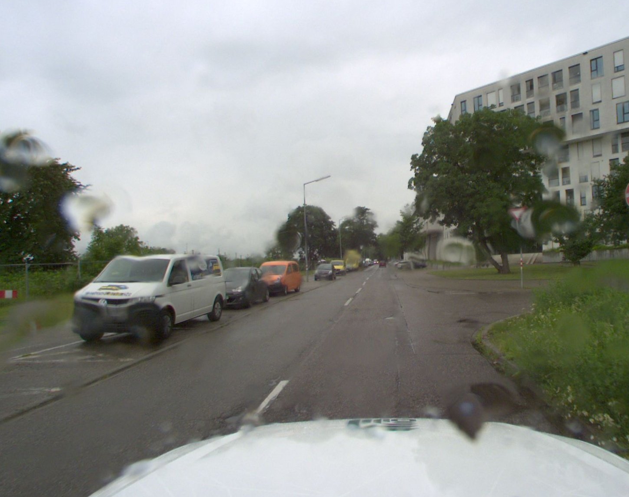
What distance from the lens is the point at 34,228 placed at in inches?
1295

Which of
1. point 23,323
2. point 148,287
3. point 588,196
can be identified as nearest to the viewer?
point 148,287

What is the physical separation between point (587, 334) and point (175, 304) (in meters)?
9.12

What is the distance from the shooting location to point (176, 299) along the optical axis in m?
10.7

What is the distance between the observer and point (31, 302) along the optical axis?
2452 centimetres

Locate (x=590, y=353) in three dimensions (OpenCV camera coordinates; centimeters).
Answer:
(233, 88, 322)

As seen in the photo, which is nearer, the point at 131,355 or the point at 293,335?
the point at 131,355

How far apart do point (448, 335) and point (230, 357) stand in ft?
13.8

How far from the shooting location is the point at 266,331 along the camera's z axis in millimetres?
10486

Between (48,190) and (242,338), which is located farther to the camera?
(48,190)

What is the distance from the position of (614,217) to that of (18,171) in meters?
45.0

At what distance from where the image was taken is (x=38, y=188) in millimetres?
32548

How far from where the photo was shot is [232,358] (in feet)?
24.4

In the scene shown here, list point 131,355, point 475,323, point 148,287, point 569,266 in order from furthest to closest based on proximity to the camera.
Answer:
point 569,266, point 148,287, point 475,323, point 131,355

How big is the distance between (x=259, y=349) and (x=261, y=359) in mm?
946

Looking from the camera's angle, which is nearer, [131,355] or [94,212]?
[131,355]

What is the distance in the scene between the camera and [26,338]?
11.0 metres

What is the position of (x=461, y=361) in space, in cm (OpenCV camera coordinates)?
(230, 173, 624)

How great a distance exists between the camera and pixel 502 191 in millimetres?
26997

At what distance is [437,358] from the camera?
6.28 m

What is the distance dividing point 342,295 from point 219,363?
1304 cm

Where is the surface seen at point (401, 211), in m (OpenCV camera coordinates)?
(13.41, -5.49, 62.54)

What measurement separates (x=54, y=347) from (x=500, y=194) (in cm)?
2507
